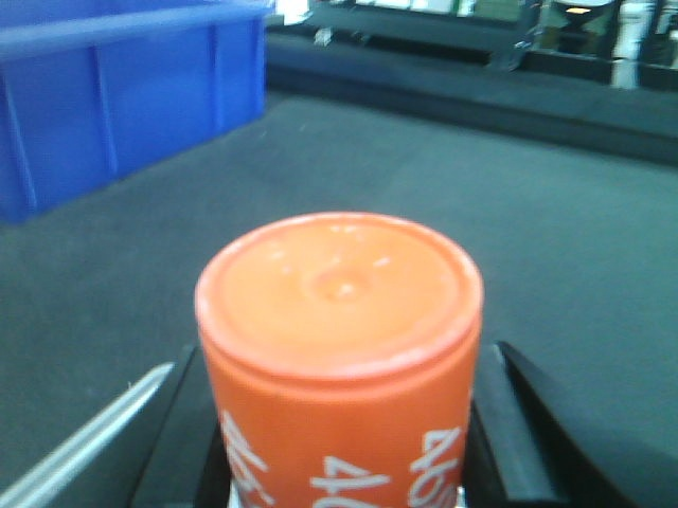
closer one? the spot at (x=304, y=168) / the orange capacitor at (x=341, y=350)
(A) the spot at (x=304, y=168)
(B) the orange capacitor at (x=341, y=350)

(B) the orange capacitor at (x=341, y=350)

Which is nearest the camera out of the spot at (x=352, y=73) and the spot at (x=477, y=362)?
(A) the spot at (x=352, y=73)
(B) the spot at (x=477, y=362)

(B) the spot at (x=477, y=362)

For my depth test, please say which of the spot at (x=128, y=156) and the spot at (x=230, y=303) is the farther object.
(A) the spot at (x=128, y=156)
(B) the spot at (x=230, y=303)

(A) the spot at (x=128, y=156)

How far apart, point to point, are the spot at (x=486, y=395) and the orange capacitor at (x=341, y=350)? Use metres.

0.031 m.

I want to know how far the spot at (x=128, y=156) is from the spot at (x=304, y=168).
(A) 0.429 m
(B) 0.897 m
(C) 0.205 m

(C) 0.205 m

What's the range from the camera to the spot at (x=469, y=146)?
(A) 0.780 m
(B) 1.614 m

(A) 0.780 m

